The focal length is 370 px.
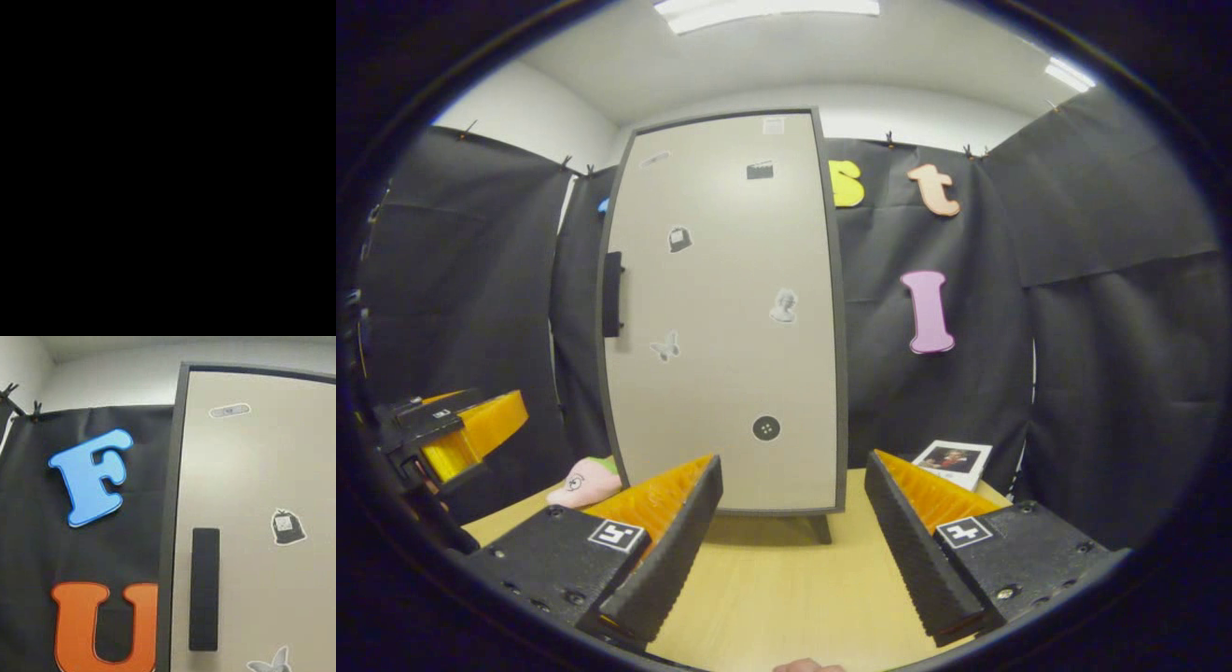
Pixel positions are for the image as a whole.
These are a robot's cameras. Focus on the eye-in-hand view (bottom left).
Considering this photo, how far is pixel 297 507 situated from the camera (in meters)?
0.405

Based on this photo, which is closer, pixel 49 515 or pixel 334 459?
pixel 334 459

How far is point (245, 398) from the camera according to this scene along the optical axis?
0.503 m

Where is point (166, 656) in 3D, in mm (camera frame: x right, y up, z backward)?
(-5, -173, -332)

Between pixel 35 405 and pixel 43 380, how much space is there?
30.42 inches

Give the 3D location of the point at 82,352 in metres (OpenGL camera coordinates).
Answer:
(-0.501, 1.015, -1.875)

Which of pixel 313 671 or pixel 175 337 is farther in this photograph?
pixel 175 337

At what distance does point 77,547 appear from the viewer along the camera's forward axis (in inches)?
35.68

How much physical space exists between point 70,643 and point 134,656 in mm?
163

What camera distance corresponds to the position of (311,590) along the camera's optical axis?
35.5 cm

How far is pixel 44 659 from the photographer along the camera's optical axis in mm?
758

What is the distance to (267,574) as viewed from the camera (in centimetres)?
36.7

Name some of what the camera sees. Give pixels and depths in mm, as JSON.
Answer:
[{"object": "dark handle", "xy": [204, 589], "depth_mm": 353}, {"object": "cabinet", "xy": [308, 643], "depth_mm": 328}]

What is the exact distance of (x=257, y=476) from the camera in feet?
1.409

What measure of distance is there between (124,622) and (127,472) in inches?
18.38

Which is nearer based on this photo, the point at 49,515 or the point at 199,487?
the point at 199,487

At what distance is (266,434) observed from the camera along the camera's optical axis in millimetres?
463

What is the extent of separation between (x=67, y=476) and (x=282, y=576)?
796 millimetres
